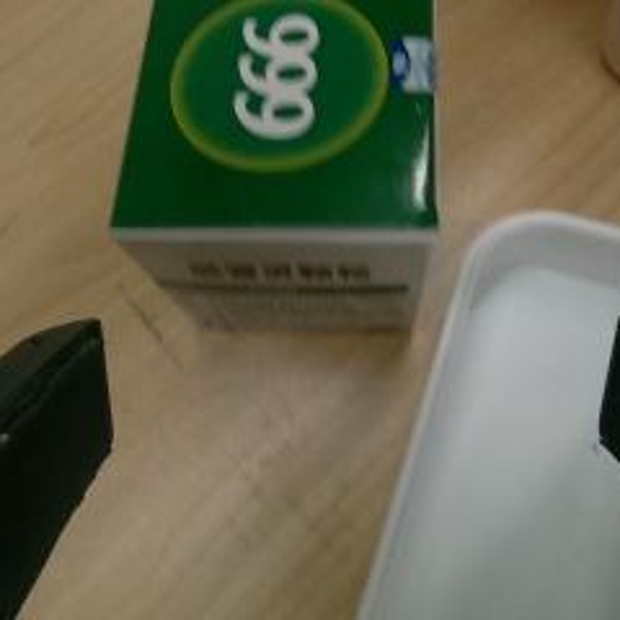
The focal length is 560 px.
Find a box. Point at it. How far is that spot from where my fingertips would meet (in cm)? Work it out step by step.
Where the fingertips would meet: pixel (345, 347), depth ≈ 11.4 cm
Box: pixel (275, 213), depth ≈ 12.7 cm
Ahead = object depth − fingertip depth = 12.7 − 11.4 = 1.3 cm
Right of the fingertips ≈ -1.5 cm
Down from the fingertips ≈ -2.9 cm
Distance = √(ahead² + right² + down²) = √(1.3² + (-1.5)² + (-2.9)²) = 3.5 cm
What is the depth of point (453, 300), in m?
0.175
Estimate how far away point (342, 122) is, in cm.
13.2
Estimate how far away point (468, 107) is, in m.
0.218
